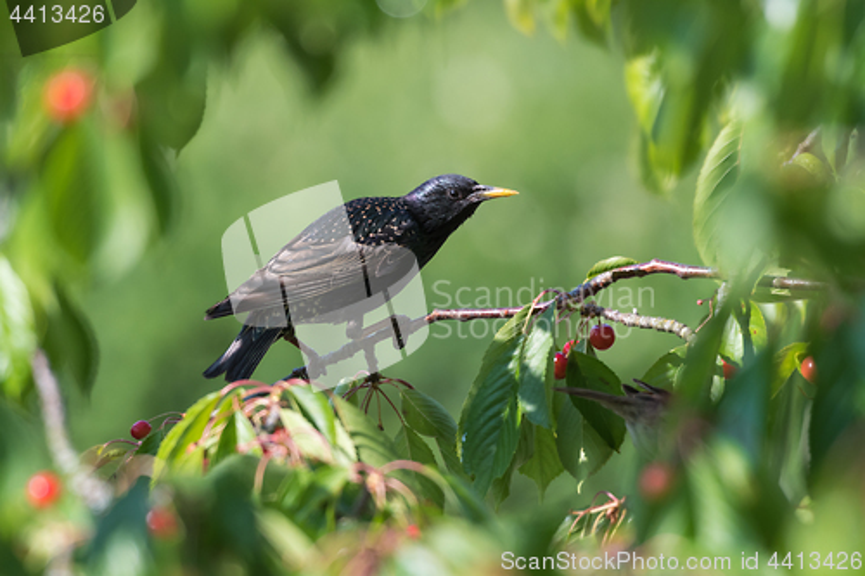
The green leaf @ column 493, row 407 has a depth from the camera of 0.560 meters.
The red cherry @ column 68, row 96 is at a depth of 0.364 meters.
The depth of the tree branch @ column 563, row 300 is 0.603 meters.
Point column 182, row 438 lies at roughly 0.445 meters from the camera.
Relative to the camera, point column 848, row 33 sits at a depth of 0.373 meters.
